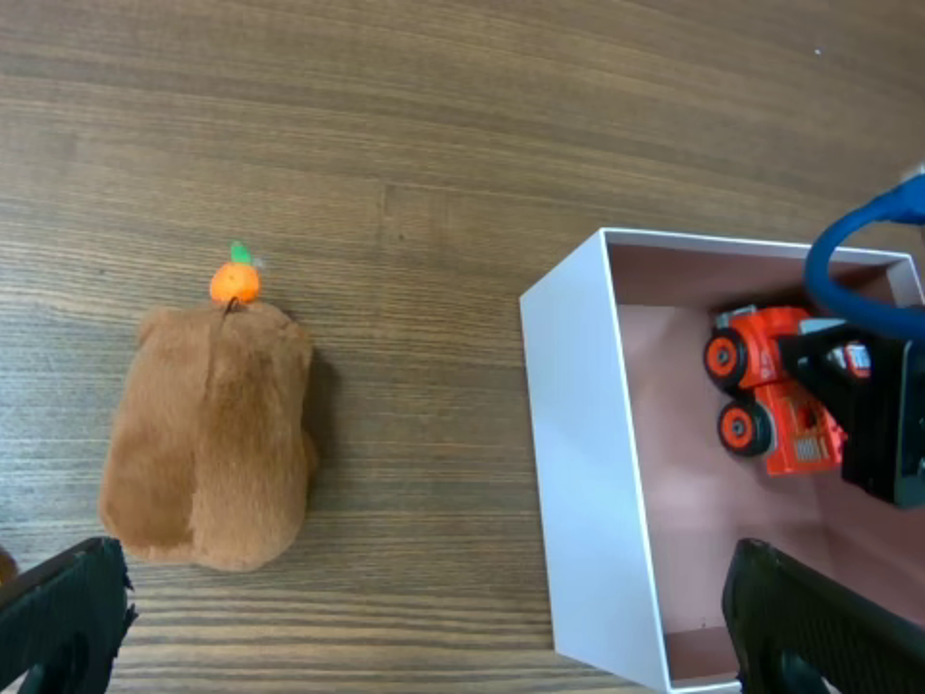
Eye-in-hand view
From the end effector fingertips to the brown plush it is 14.0 centimetres.
